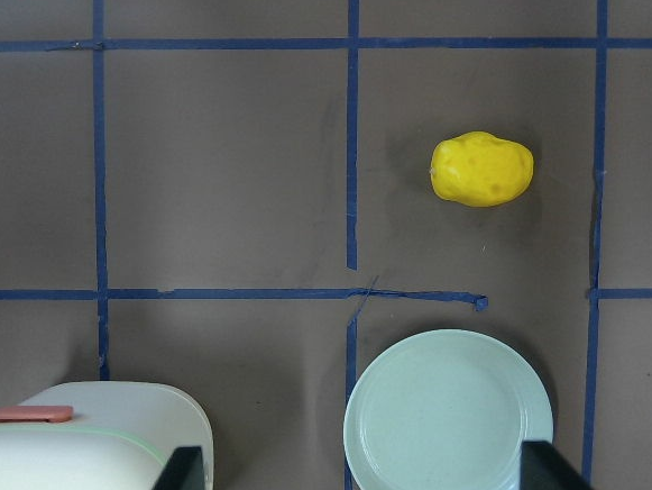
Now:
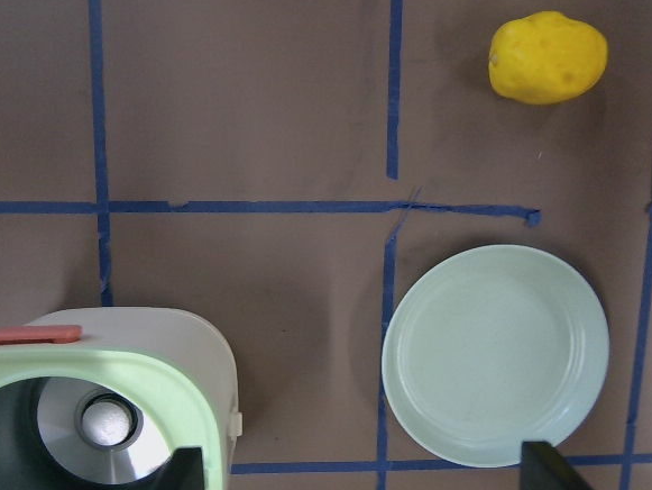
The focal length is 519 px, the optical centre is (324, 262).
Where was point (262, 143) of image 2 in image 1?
[238, 239]
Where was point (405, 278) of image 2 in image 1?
[365, 356]
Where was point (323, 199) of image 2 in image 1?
[292, 287]
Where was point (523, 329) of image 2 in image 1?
[474, 404]
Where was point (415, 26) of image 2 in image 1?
[369, 140]
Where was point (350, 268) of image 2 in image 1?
[316, 347]
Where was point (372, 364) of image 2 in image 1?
[337, 434]
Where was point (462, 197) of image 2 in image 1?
[415, 285]
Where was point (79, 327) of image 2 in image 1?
[70, 407]
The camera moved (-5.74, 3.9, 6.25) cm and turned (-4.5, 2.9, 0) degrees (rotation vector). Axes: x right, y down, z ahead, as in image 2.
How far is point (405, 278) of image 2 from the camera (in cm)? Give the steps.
In image 1: (365, 356)
Lens distortion: small
Corrected for the turn = (365, 356) rotated by (4.5, -2.9, 0) degrees = (338, 314)
Shift in x = 338 - 405 = -67 px
Pixels from centre = 338 - 324 = 14 px
Depth = (focal length × move right - pixels from centre × move ahead) / shift = (519 × (-5.74) - 14 × 6.25) / (-67) = (-2979.06 - 87.5) / (-67) = -3066.56 / (-67) = 45.8 cm
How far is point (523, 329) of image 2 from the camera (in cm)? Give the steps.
In image 1: (474, 404)
Lens distortion: small
Corrected for the turn = (474, 404) rotated by (4.5, -2.9, 0) degrees = (444, 359)
Shift in x = 444 - 523 = -79 px
Pixels from centre = 444 - 324 = 120 px
Depth = (focal length × move right - pixels from centre × move ahead) / shift = (519 × (-5.74) - 120 × 6.25) / (-79) = (-2979.06 - 750) / (-79) = -3729.06 / (-79) = 47.2 cm
